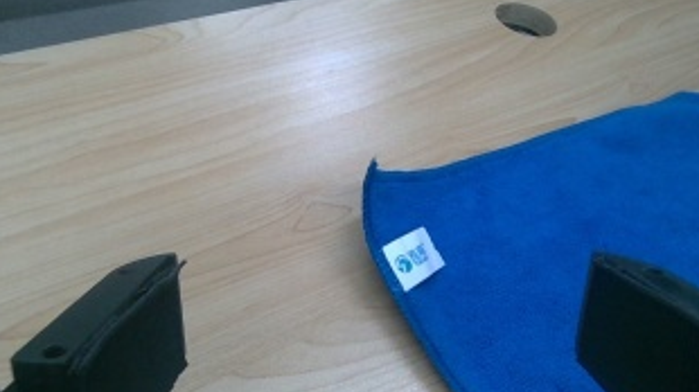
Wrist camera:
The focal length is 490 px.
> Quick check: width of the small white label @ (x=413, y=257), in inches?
0.8
